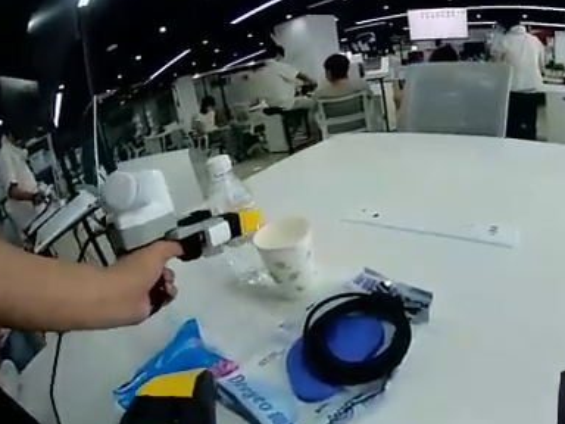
(1) Camera distance of the blue-and-white packet at (278, 389), in cm? Tell me briefly.
Solution: Measured from the camera, the blue-and-white packet at (278, 389) is 25.9 cm away.
(2) How far does the camera sit from the paper cup at (283, 255), in cm? Tell me briefly.
Solution: The camera is separated from the paper cup at (283, 255) by 34.8 cm.
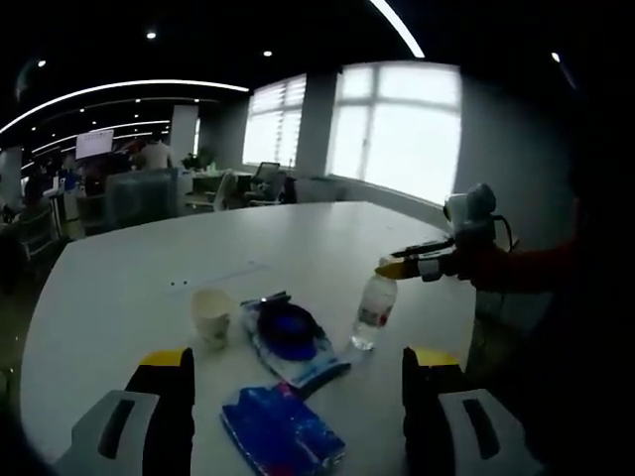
(3) Camera distance of the spot at pixel (380, 337), in cm? Tell me briefly.
Solution: Measured from the camera, the spot at pixel (380, 337) is 37.0 cm away.
(4) How far does the camera sit from the wrapper at (294, 342), in cm? Tell me briefly.
Solution: The camera is separated from the wrapper at (294, 342) by 33.0 cm.
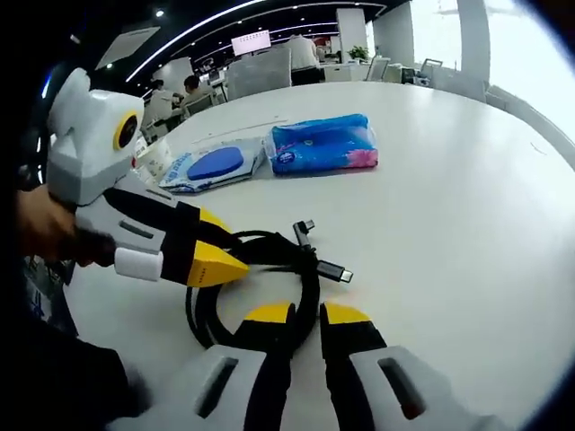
(5) Camera distance of the blue plastic tissue pack at (326, 144), in cm? Tell me briefly.
Solution: Measured from the camera, the blue plastic tissue pack at (326, 144) is 23.4 cm away.
(6) How far does the camera sit from the spot at pixel (435, 356), in cm? Tell me briefly.
Solution: The camera is separated from the spot at pixel (435, 356) by 8.3 cm.
